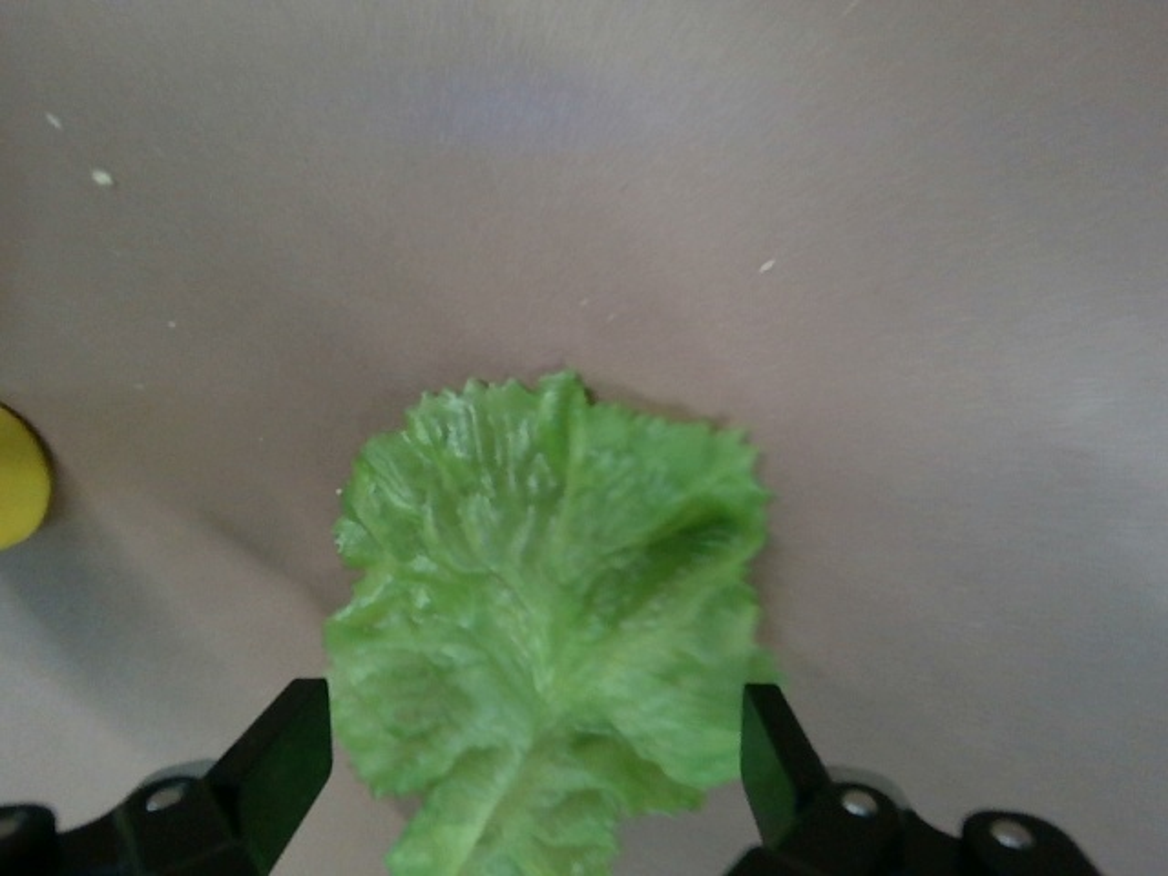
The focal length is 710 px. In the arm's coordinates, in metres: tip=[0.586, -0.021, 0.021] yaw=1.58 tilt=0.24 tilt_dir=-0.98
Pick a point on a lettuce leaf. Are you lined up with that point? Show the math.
Lettuce leaf: pixel (544, 652)
Spot straight below the gripper: (550, 678)
Offset right in the image ≈ -0.002 m
Offset up in the image ≈ 0.007 m
Image right, in the arm's axes = (cos(yaw), sin(yaw)) = (cos(1.58), sin(1.58)) = (-0.009, 1.000)
Image up, in the arm's axes = (-sin(yaw), cos(yaw)) = (-1.000, -0.009)
Move = offset right · image right + offset up · image up = -0.002 · (-0.009, 1.000) + 0.007 · (-1.000, -0.009) = (-0.007, -0.002) m
Goal = tip + move = (0.586, -0.021) + (-0.007, -0.002) = (0.579, -0.023) m
Length of the move = √((-0.007)² + (-0.002)²) = 0.007 m
Lined up (within 0.02 m)? 0.007 < 0.02, so yes
